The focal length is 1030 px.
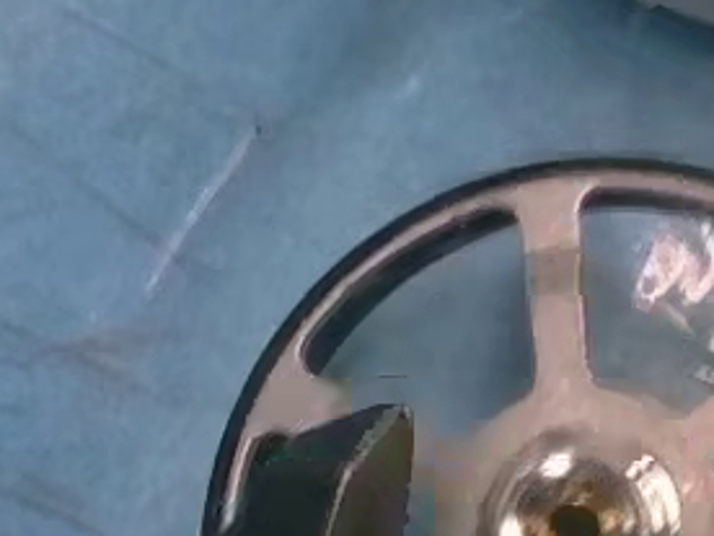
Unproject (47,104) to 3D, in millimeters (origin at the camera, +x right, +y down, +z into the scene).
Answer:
(-45, -24, 162)

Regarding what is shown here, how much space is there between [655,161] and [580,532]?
56mm

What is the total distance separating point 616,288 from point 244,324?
50mm

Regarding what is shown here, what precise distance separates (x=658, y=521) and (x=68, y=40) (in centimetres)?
11.7

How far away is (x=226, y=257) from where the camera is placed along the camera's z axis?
0.146m

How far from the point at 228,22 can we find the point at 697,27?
0.232 ft

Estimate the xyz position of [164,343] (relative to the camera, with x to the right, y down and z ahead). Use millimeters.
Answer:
(-25, 10, 142)

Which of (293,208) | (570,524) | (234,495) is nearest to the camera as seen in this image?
(570,524)

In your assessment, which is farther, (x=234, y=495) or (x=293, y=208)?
(x=293, y=208)

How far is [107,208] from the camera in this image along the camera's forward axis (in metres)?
0.153

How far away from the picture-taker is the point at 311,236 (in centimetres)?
14.4

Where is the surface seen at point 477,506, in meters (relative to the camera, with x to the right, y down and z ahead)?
(0.013, 0.025, 0.106)

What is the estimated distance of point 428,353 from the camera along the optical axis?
13.3 centimetres

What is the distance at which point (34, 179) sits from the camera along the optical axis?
0.157 metres

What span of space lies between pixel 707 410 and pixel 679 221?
0.035 m

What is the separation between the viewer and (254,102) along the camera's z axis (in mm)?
155

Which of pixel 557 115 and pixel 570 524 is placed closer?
pixel 570 524

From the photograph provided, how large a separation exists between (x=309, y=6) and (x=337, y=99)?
0.018 metres

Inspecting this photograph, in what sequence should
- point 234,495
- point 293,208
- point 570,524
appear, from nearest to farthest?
point 570,524
point 234,495
point 293,208

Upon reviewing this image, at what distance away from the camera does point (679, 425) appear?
0.104 m

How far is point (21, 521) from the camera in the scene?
0.136 m

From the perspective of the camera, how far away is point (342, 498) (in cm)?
8.1

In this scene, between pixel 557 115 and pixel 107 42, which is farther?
pixel 107 42
